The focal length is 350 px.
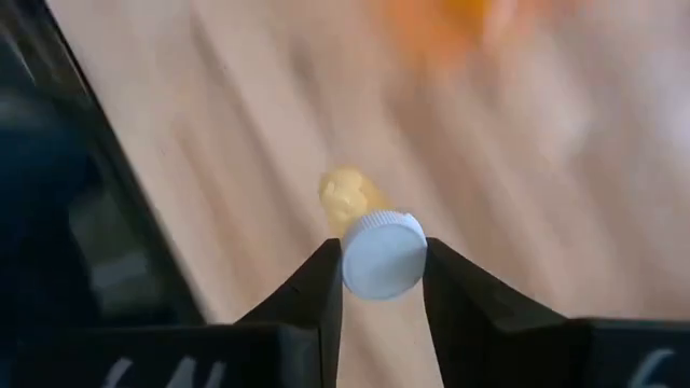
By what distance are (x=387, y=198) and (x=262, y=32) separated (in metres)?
0.14

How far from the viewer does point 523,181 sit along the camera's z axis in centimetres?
24.1

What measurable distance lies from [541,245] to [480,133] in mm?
89

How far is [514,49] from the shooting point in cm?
23.9

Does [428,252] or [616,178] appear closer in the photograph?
[428,252]

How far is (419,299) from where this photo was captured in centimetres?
24.4

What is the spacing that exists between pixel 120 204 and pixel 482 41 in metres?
0.28

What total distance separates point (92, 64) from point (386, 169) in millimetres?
218

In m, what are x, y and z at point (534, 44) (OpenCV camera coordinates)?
(0.123, -0.104, 0.239)

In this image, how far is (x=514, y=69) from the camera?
239 millimetres

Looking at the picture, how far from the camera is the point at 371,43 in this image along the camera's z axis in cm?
23.9

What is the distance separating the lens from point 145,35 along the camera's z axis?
241 mm

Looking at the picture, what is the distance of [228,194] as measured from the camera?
0.795 ft

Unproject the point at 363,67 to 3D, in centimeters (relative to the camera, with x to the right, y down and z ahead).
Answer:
(0.6, -8.8, 23.9)

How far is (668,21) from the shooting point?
23.8 cm

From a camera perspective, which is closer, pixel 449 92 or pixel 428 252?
pixel 428 252

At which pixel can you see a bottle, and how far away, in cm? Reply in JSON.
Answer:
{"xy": [377, 250], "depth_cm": 9.9}

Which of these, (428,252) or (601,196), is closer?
(428,252)
